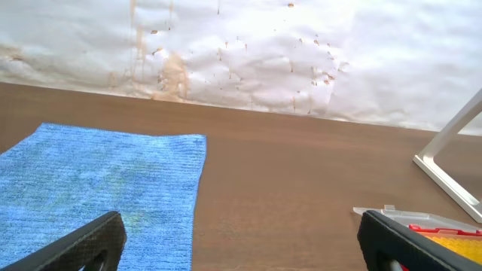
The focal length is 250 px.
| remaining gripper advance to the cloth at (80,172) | 8.0 inches. |
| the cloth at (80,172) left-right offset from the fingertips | Left: 9.4 inches. |
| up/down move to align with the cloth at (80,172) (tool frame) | Down: 5.1 inches. |
